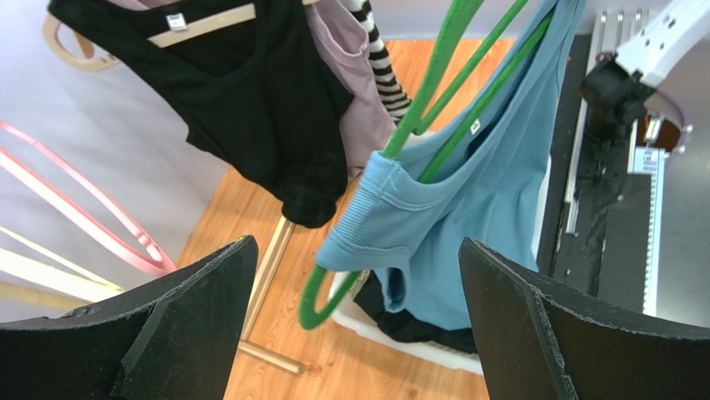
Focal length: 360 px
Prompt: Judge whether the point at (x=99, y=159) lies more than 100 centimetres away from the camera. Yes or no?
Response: No

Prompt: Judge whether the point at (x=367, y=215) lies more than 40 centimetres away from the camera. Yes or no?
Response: No

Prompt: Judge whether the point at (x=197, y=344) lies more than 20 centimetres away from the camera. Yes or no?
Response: No

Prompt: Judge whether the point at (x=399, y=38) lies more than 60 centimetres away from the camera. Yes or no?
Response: Yes

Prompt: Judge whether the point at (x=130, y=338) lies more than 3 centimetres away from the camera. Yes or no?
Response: Yes

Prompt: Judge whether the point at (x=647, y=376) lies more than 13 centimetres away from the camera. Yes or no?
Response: No

